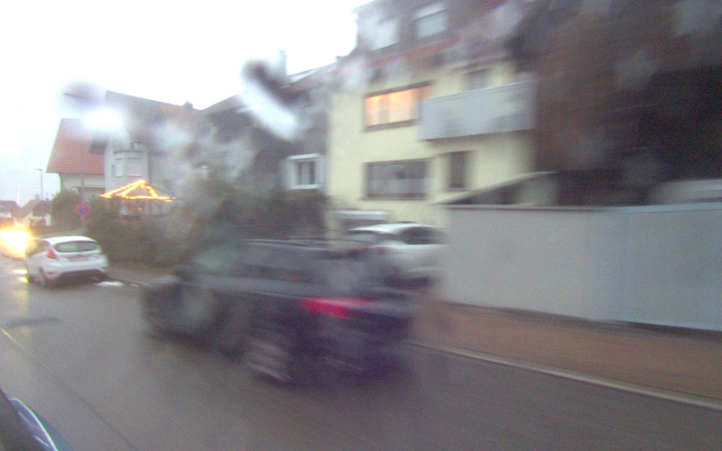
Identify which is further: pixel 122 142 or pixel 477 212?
pixel 122 142

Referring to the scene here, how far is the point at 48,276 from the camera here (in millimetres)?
11941

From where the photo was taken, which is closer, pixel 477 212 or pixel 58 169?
pixel 477 212

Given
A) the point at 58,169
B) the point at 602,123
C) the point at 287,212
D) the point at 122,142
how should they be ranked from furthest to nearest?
the point at 58,169 > the point at 122,142 > the point at 287,212 > the point at 602,123

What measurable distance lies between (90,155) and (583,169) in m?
38.5

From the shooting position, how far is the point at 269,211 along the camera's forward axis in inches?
559

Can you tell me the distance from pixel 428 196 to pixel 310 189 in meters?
5.85

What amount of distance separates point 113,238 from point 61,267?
20.1ft

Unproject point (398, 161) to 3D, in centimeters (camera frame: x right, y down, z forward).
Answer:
(134, -222, 1443)

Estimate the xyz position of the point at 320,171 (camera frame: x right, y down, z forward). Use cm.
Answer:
(-165, -217, 1682)

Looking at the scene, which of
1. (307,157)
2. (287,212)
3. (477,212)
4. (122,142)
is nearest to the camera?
(477,212)

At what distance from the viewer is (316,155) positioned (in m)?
16.9

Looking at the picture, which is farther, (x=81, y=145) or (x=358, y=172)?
(x=81, y=145)

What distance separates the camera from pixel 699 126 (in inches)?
362

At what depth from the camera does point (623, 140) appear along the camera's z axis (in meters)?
5.82

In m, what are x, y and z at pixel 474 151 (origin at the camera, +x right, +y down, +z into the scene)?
(3.13, -2.00, 11.18)

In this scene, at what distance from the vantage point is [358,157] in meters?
15.6

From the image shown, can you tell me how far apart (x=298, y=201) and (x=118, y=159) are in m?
22.0

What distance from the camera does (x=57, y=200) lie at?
119ft

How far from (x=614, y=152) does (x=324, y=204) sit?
11568 mm

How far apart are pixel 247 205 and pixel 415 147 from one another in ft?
19.6

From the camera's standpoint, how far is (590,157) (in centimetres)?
614

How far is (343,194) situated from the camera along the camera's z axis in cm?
1616
